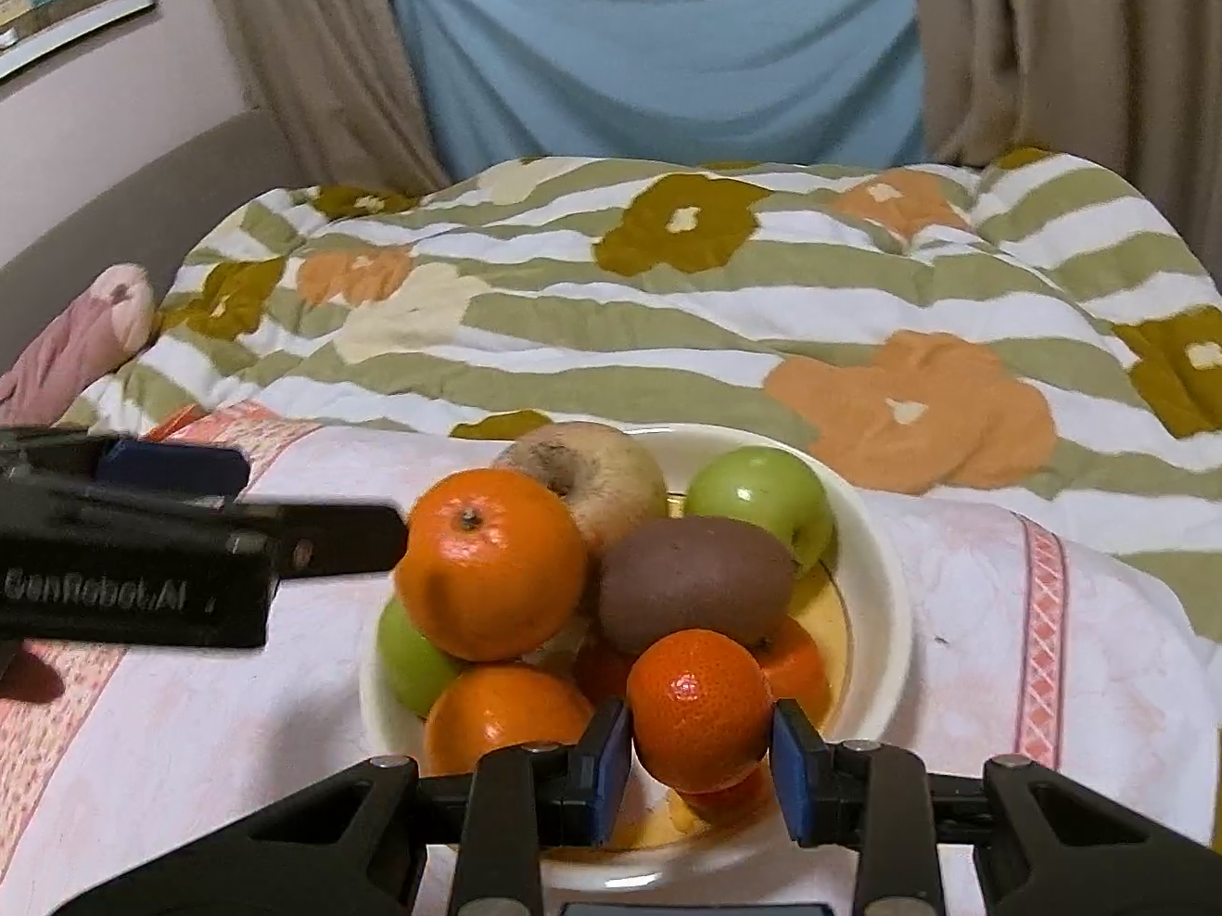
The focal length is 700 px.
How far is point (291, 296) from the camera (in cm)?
97.0
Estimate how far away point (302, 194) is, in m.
1.192
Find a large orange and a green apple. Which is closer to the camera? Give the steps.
Large orange: at (490, 573), depth ≈ 18.7 cm
Green apple: at (764, 485), depth ≈ 24.3 cm
Comparison: 18.7 < 24.3
Closer: large orange
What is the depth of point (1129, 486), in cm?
50.3
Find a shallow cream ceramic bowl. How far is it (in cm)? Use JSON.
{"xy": [861, 565], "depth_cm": 24.9}
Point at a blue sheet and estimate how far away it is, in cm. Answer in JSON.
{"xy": [661, 71], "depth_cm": 119.5}
